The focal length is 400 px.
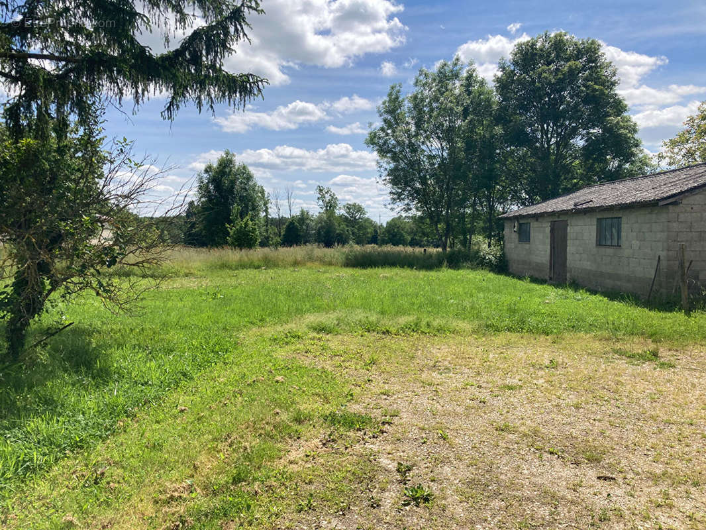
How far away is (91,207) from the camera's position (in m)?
4.95

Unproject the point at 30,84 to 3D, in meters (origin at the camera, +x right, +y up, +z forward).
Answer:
(-4.48, 2.51, 5.52)

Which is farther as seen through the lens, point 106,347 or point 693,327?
point 693,327

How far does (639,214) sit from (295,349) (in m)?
10.5

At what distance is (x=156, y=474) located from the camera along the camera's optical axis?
10.8 ft

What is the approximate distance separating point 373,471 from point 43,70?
6656 millimetres

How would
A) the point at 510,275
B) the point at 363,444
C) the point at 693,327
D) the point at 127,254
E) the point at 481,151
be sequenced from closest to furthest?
the point at 363,444 → the point at 127,254 → the point at 693,327 → the point at 510,275 → the point at 481,151

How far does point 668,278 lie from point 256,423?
434 inches

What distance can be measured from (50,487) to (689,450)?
216 inches

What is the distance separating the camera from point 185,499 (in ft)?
9.84

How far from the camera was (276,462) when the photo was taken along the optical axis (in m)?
3.46

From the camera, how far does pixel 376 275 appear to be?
17797mm

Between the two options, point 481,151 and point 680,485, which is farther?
point 481,151

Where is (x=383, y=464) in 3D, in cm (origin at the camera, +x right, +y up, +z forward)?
(26, -172, 343)

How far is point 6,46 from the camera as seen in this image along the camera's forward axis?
16.6 ft

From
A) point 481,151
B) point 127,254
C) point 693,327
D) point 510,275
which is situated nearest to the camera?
point 127,254

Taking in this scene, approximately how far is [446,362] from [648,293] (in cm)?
791

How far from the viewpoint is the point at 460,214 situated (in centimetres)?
2978

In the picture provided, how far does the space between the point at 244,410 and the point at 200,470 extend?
1.03 meters

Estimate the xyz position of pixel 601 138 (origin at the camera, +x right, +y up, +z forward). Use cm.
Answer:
(1600, 812, 2555)

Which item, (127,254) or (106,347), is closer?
(127,254)

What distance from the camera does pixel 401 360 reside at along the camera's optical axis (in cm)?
633

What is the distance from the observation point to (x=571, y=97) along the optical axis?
1032 inches
